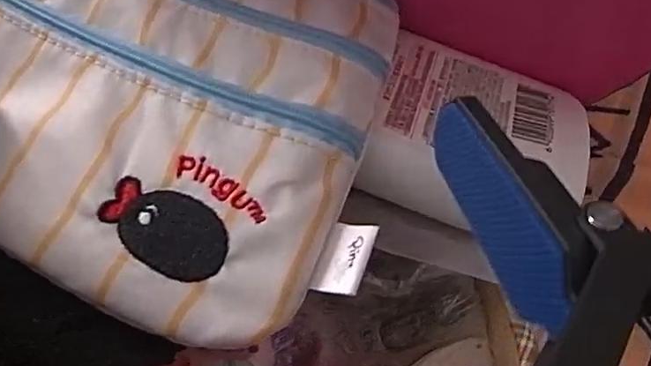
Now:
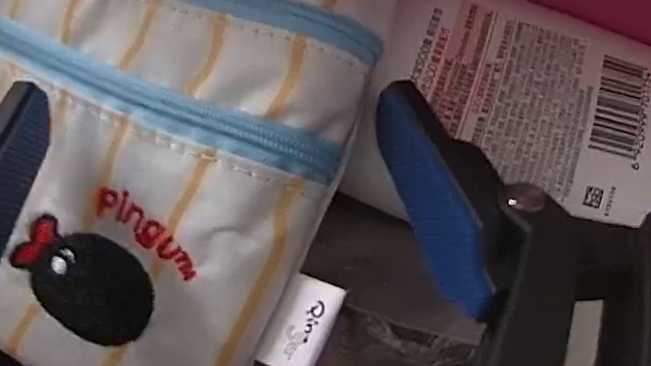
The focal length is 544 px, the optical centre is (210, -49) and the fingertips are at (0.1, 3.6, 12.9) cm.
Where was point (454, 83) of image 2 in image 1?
[410, 89]
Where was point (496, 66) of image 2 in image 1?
[438, 83]
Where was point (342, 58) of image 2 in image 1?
[364, 72]
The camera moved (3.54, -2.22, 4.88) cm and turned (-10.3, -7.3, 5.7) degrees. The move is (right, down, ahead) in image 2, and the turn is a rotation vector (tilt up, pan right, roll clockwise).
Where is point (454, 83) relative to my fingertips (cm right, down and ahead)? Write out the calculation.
In image 1: (410, 89)
Lens distortion: large, but it has little effect on this depth
Corrected for the turn = (410, 89) rotated by (10.3, 7.3, -5.7) degrees = (495, -31)
Disparity in y = -31 − 83 = -114 px
Pixels from centre = -31 − (-49) = 18 px
Depth = (focal length × move down − pixels from centre × move ahead) ÷ disparity = (544 × (-2.22) − 18 × 4.88) ÷ (-114) = (-1207.68 − 87.84) ÷ (-114) = -1295.52 ÷ (-114) = 11.4 cm
Right of the camera ≈ 5.6 cm
Down from the camera ≈ 3.0 cm
From the fingertips = (right, down, depth) − fingertips = (5.6, 3.0, 11.4) − (0.1, 3.6, 12.9) = (5.5, -0.6, -1.5) cm
Between the fingers? no
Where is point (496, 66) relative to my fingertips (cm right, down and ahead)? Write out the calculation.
In image 1: (438, 83)
Lens distortion: large, but it has little effect on this depth
Corrected for the turn = (438, 83) rotated by (10.3, 7.3, -5.7) degrees = (526, -40)
Disparity in y = -40 − 66 = -106 px
Pixels from centre = -40 − (-49) = 9 px
Depth = (focal length × move down − pixels from centre × move ahead) ÷ disparity = (544 × (-2.22) − 9 × 4.88) ÷ (-106) = (-1207.68 − 43.92) ÷ (-106) = -1251.6 ÷ (-106) = 11.8 cm
Right of the camera ≈ 7.0 cm
Down from the camera ≈ 2.8 cm
From the fingertips = (right, down, depth) − fingertips = (7.0, 2.8, 11.8) − (0.1, 3.6, 12.9) = (6.9, -0.8, -1.1) cm
Between the fingers? no
